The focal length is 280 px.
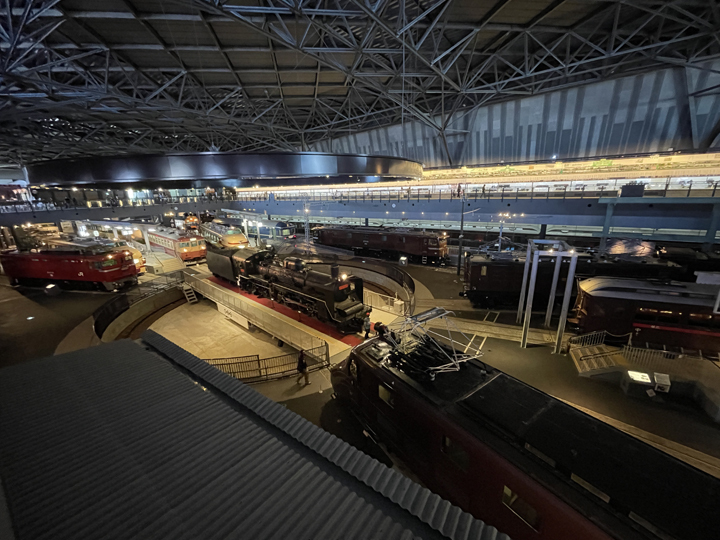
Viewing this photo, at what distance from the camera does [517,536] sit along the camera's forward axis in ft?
14.0

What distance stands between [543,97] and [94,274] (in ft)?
115

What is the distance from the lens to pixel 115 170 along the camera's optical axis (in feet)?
23.8

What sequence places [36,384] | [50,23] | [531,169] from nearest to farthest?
[36,384] < [50,23] < [531,169]

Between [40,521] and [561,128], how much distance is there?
31.6 meters

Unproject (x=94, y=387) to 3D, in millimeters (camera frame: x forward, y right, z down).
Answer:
(5078, -4874, 2157)

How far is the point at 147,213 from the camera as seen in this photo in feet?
99.1

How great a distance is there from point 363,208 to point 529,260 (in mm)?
26040

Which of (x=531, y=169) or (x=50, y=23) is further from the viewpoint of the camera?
(x=531, y=169)

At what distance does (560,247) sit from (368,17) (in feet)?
43.0

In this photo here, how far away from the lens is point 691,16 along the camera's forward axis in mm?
13422

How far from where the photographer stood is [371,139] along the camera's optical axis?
3350 cm

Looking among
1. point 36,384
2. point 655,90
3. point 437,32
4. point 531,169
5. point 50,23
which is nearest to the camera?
point 36,384

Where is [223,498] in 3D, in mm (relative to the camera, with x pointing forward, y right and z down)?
(2850, -1406, 2354)

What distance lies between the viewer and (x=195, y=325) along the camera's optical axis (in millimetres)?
16875

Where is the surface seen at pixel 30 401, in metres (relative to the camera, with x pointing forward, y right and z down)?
(4.66, -5.55, 2.21)

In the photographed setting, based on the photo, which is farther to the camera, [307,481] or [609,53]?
[609,53]

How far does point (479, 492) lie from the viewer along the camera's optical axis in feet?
15.4

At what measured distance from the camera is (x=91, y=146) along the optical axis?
106 feet

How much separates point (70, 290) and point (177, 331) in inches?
355

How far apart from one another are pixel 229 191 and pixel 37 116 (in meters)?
32.0

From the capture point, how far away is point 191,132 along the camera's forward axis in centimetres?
3244

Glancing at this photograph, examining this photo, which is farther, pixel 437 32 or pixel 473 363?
pixel 437 32
